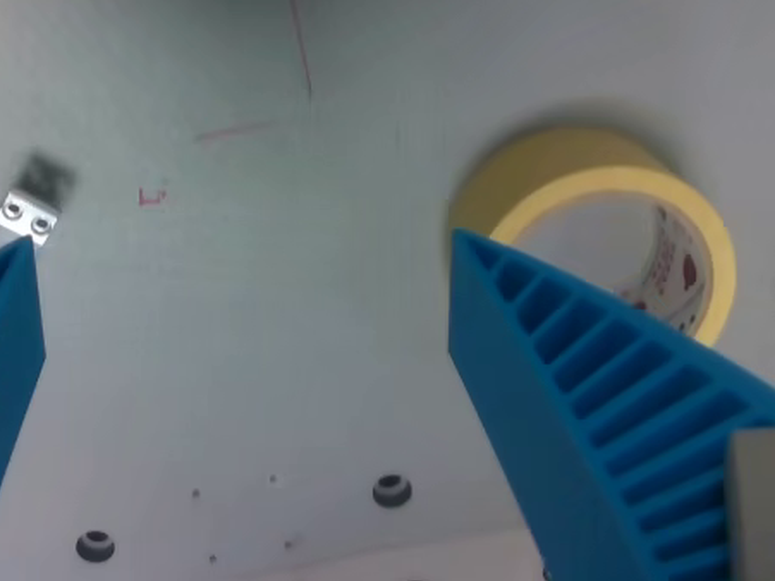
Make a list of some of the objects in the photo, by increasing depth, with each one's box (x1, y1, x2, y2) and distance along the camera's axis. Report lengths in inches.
- yellow masking tape roll: [449, 127, 735, 346]; 16.0 in
- black rubber grommet: [373, 474, 412, 509]; 19.0 in
- black rubber grommet: [76, 531, 115, 564]; 19.3 in

